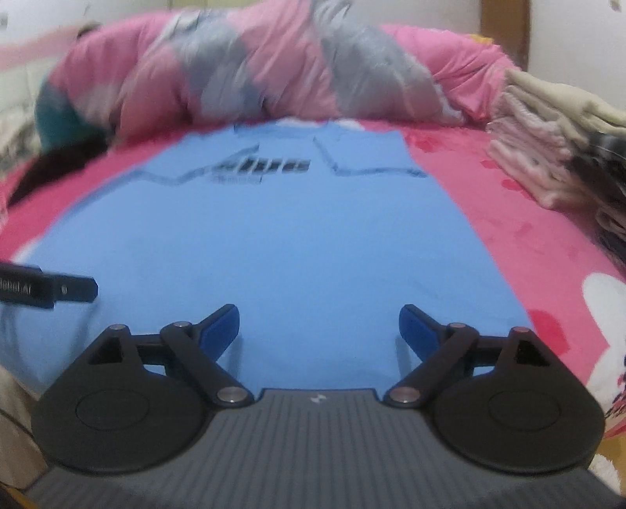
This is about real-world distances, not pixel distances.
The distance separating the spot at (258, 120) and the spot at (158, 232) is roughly 426 mm.
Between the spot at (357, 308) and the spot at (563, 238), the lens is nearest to the spot at (357, 308).
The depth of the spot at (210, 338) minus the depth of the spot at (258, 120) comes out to -488 mm.
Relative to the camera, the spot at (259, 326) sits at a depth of 165 mm.
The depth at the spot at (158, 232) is 252 mm.
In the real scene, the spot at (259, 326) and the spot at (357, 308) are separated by 60 mm, point to point.
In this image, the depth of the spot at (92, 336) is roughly 149 mm.
